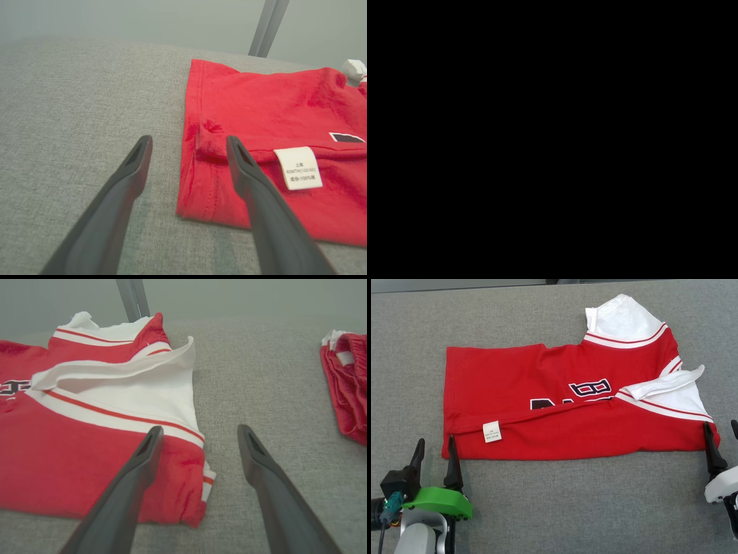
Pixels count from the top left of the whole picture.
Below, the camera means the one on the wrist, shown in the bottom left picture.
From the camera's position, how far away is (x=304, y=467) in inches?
4.62

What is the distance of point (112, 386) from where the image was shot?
0.161 metres

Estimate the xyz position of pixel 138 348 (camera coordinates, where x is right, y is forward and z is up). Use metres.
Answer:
(-0.045, 0.193, 0.069)

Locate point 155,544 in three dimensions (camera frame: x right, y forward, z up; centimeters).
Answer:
(-1.5, 10.0, -6.8)

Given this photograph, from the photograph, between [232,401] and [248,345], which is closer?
[232,401]

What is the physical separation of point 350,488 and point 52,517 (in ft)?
0.594

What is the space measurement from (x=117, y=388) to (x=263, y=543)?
0.148m

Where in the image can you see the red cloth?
[64, 454]

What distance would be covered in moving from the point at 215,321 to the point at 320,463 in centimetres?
25.3

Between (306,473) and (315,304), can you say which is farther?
(315,304)

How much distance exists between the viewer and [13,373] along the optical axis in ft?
0.714

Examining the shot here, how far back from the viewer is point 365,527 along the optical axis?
9.4 centimetres

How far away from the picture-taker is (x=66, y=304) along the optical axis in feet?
1.933

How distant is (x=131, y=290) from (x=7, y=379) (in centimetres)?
48.2

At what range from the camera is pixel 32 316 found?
622 mm

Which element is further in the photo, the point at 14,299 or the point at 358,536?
the point at 14,299

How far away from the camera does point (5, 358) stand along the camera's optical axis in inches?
9.26

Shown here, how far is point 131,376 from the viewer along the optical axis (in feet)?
0.519
